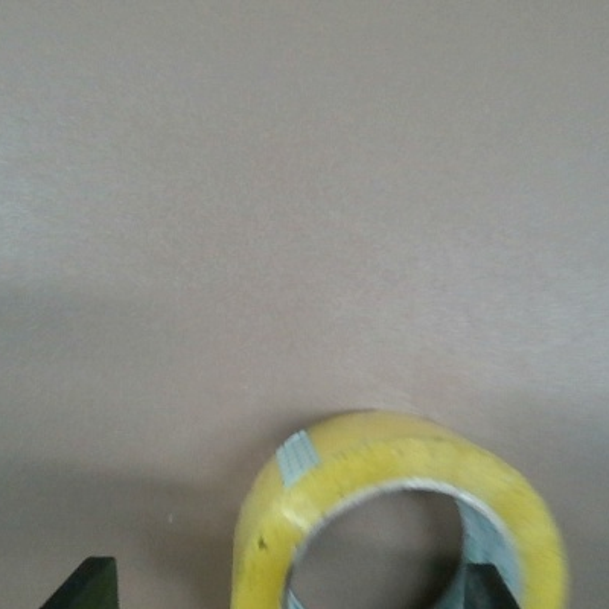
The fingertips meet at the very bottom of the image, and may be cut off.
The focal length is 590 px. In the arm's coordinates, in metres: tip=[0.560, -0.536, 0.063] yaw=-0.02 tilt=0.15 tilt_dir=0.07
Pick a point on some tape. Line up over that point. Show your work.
Tape: at (393, 571)
Spot straight below the gripper: (288, 576)
Offset right in the image ≈ 0.044 m
Offset up in the image ≈ -0.023 m
Image right, in the arm's axes = (cos(yaw), sin(yaw)) = (cos(-0.02), sin(-0.02)) = (1.000, -0.020)
Image up, in the arm's axes = (-sin(yaw), cos(yaw)) = (0.020, 1.000)
Move = offset right * image right + offset up * image up = 0.044 * (1.000, -0.020) + (-0.023) * (0.020, 1.000) = (0.044, -0.024) m
Target = tip + move = (0.560, -0.536) + (0.044, -0.024) = (0.604, -0.560) m
Distance to move = sqrt(0.044^2 + (-0.024)^2) = 0.050 m
Lined up to begin with (within 0.02 m)? 0.050 >= 0.02, so no
